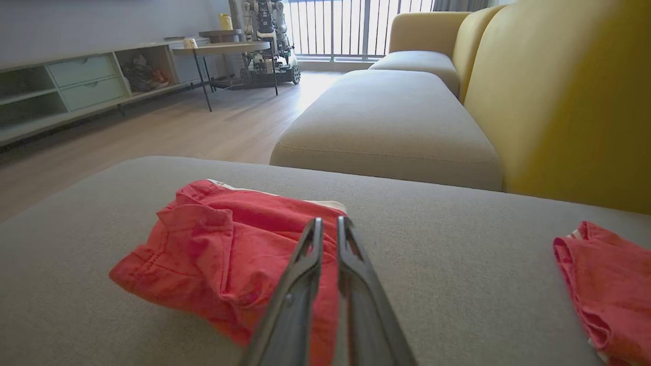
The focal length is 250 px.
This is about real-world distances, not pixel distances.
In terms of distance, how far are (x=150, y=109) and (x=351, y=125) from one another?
2437mm

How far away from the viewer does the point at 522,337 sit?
19.0 centimetres

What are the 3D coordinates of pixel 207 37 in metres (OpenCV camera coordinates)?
(-1.239, -1.537, 2.622)

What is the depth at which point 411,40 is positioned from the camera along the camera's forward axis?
2.426m

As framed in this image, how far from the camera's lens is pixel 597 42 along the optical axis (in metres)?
0.376

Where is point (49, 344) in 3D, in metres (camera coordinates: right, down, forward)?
(-0.235, 0.136, 0.199)

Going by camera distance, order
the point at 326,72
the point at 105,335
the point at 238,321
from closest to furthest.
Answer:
1. the point at 238,321
2. the point at 105,335
3. the point at 326,72

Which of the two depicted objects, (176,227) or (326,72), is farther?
(326,72)

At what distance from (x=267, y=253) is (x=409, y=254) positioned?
152 millimetres

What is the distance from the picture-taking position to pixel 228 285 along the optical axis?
0.518ft

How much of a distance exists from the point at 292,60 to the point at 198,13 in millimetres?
1158

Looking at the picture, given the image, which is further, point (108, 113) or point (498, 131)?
point (108, 113)

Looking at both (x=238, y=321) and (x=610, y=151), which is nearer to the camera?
(x=238, y=321)

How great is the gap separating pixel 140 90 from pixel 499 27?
251.8cm

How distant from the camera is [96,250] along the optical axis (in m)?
0.283

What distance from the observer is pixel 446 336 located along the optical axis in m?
0.194

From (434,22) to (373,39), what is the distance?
1425 mm

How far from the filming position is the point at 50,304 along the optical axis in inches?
8.99

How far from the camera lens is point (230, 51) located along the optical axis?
210.2 cm

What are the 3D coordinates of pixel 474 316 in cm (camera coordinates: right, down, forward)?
(12.3, 10.9, 20.6)

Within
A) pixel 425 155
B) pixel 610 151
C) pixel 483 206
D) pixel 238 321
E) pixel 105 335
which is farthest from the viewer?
pixel 425 155

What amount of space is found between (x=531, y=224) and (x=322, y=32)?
4.091m

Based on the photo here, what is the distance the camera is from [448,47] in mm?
2273
